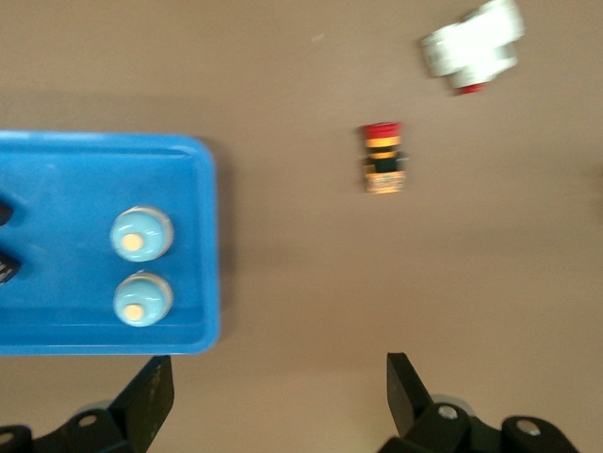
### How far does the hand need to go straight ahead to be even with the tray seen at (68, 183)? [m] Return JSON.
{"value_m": 0.265}

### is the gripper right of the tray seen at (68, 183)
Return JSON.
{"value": true}

